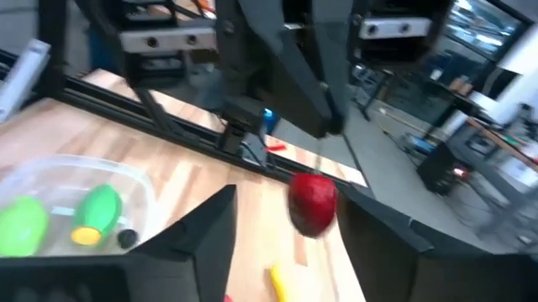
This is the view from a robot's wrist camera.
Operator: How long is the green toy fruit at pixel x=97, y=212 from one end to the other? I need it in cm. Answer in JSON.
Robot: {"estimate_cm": 7.6}
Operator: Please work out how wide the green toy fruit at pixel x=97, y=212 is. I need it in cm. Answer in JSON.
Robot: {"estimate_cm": 4.6}
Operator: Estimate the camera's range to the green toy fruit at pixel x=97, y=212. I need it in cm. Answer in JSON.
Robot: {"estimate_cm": 32.4}
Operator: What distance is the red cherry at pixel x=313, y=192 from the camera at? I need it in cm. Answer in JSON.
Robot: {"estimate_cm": 10.0}
